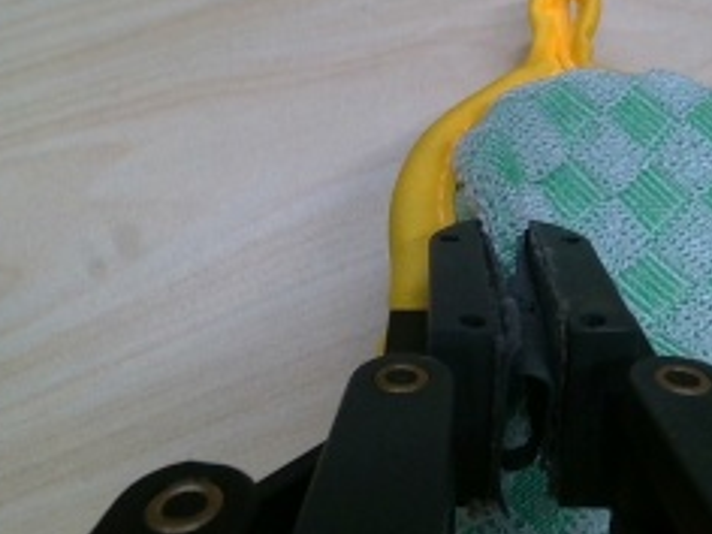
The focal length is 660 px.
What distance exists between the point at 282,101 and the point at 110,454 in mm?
90

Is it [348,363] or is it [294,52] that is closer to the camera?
[348,363]

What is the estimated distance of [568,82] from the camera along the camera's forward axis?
13.4 centimetres

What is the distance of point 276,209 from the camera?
0.16 meters

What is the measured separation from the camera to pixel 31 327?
0.525 ft

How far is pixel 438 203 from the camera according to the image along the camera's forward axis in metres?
0.13

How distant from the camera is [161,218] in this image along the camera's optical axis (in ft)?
0.54

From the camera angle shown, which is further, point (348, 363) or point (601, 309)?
point (348, 363)

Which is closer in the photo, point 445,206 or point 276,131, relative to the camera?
point 445,206

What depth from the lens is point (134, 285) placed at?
15.9 cm

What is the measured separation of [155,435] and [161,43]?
0.323 feet

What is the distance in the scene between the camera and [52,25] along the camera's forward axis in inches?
7.17

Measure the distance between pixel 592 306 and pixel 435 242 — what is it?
0.101 feet

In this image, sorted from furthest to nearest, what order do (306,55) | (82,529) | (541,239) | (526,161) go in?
(306,55)
(82,529)
(526,161)
(541,239)

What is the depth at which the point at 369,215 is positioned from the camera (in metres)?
0.16

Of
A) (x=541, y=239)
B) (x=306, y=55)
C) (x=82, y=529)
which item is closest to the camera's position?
(x=541, y=239)

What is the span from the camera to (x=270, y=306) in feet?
0.50

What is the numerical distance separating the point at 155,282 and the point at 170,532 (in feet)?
0.35

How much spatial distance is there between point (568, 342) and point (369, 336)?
0.248ft

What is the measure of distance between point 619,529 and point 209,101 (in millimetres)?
138

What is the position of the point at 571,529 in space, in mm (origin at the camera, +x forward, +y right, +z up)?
(85, 29, -35)

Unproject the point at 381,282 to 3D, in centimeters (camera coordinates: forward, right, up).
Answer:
(15.1, 0.6, -0.3)

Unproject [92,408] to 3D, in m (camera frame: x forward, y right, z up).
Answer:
(0.153, -0.057, -0.031)
